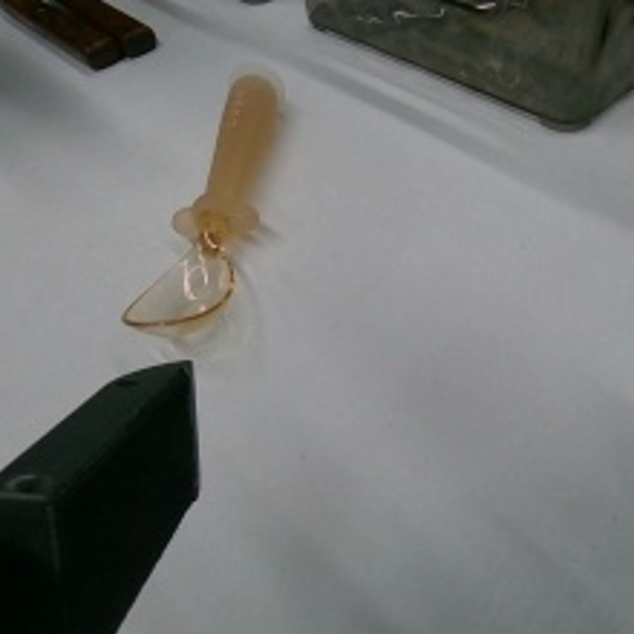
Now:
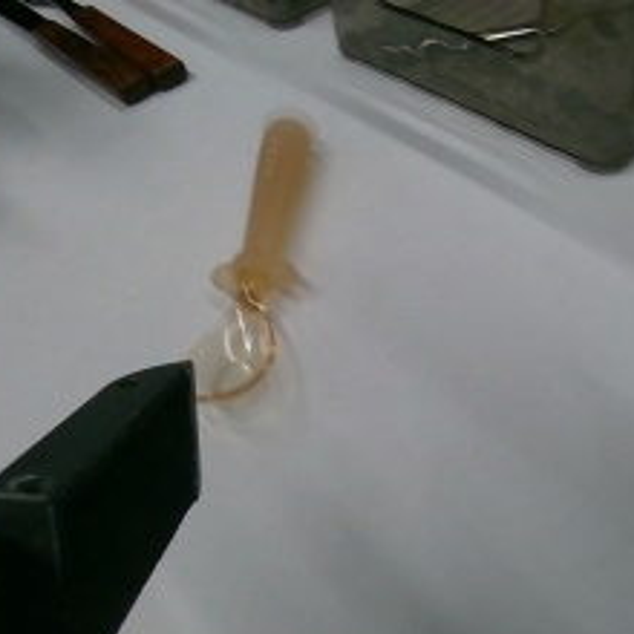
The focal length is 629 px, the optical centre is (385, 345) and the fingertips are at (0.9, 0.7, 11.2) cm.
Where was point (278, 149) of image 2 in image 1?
[243, 102]
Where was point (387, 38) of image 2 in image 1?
[357, 9]
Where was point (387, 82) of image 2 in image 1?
[355, 50]
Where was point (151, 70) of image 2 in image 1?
[119, 36]
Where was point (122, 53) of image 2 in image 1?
[90, 19]
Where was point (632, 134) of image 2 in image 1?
[594, 91]
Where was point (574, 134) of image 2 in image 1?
[538, 93]
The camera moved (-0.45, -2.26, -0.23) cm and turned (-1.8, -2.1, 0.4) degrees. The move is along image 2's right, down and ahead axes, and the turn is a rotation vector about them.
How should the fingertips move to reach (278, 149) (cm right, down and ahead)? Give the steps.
Same point in image 1: (243, 102)
Lens distortion: small
With the camera's turn undone = (243, 102) rotated by (1.8, 2.1, -0.4) degrees = (264, 82)
Shift in y = 82 - 149 = -67 px
Pixels from centre = 82 - 345 = -263 px
Depth = (focal length · move down - pixels from centre · move ahead) / shift = (629 · (-2.26) - (-263) · (-0.23)) / (-67) = (-1421.54 - 60.49) / (-67) = -1482.03 / (-67) = 22.1 cm
Right of the camera = (x - centre x) · depth / focal length = (278 - 385) · 22.1 / 629 = -3.8 cm
Down from the camera = (y - centre y) · depth / focal length = (149 - 345) · 22.1 / 629 = -6.9 cm
From the fingertips = (right, down, depth) - fingertips = (-3.8, -6.9, 22.1) - (0.9, 0.7, 11.2) = (-4.7, -7.6, 10.9) cm
Between the fingers? no
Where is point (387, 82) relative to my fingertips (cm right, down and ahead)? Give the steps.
Same point in image 1: (355, 50)
Lens distortion: small
With the camera's turn undone = (355, 50) rotated by (1.8, 2.1, -0.4) degrees = (376, 26)
Shift in y = 26 - 82 = -56 px
Pixels from centre = 26 - 345 = -319 px
Depth = (focal length · move down - pixels from centre · move ahead) / shift = (629 · (-2.26) - (-319) · (-0.23)) / (-56) = (-1421.54 - 73.37) / (-56) = -1494.91 / (-56) = 26.7 cm
Right of the camera = (x - centre x) · depth / focal length = (387 - 385) · 26.7 / 629 = 0.1 cm
Down from the camera = (y - centre y) · depth / focal length = (82 - 345) · 26.7 / 629 = -11.2 cm
From the fingertips = (right, down, depth) - fingertips = (0.1, -11.2, 26.7) - (0.9, 0.7, 11.2) = (-0.8, -11.9, 15.5) cm
Between the fingers? no
